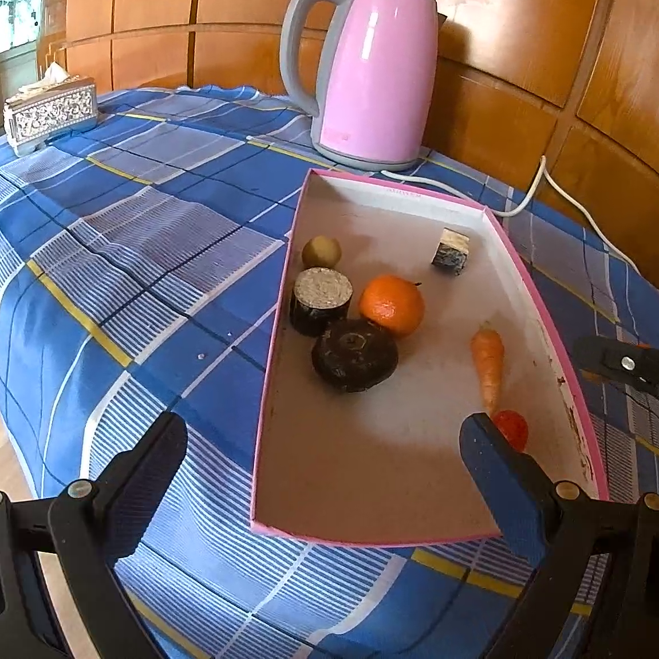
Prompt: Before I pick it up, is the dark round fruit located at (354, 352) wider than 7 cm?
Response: No.

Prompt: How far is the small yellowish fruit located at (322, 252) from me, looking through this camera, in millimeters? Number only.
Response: 236

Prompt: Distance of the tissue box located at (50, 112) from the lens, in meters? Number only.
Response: 0.367

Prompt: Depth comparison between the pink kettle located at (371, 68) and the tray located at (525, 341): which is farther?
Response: pink kettle

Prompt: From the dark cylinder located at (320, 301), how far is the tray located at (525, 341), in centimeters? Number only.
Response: 15.9

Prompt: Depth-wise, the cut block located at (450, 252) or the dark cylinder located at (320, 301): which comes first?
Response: dark cylinder

